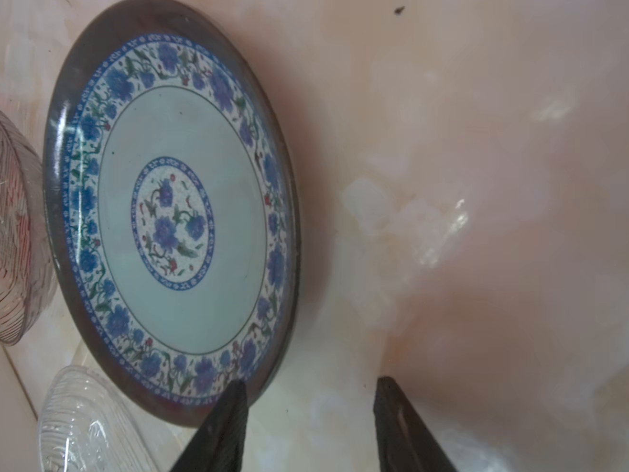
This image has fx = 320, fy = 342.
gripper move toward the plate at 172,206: left 5.6 centimetres, up 3.2 centimetres and forward 5.8 centimetres
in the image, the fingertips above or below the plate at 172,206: below
